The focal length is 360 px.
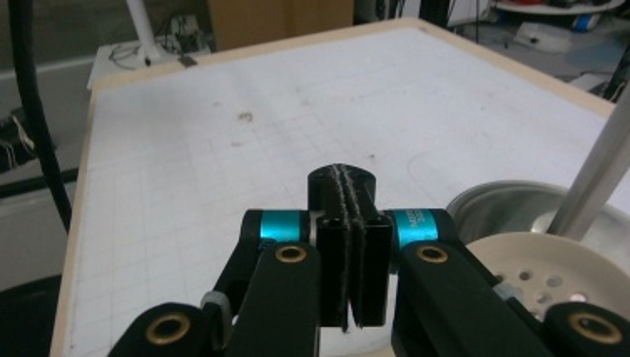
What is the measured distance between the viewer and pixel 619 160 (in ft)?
0.63

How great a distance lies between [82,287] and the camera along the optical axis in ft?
0.79

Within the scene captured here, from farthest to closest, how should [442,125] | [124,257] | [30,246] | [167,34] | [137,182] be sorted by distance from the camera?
1. [167,34]
2. [30,246]
3. [442,125]
4. [137,182]
5. [124,257]

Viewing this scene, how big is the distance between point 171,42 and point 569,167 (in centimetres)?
217.2

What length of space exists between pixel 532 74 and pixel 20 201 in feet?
5.47

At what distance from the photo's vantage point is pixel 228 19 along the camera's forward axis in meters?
1.74

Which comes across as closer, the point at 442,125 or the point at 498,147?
the point at 498,147

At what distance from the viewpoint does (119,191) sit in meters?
0.32

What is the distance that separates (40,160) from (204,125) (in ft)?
0.67

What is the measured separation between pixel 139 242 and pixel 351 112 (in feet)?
0.83

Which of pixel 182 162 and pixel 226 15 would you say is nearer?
pixel 182 162

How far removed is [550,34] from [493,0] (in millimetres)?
433

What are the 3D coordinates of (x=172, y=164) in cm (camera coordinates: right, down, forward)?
(-13.8, -1.4, 34.7)

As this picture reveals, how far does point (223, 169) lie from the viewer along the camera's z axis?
33.7cm

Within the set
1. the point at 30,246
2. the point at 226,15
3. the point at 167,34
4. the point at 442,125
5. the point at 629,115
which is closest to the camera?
the point at 629,115

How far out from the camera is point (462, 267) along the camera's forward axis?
0.209ft

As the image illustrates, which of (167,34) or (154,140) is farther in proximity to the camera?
(167,34)

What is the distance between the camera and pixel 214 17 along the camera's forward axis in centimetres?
173.2

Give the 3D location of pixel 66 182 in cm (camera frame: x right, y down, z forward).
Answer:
(-95.3, 1.6, 134.4)

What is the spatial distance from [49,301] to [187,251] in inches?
7.06

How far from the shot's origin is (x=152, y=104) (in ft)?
1.47

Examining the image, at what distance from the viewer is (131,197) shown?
0.31m

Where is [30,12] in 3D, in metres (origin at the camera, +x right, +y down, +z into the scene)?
(-0.259, -0.152, 0.321)
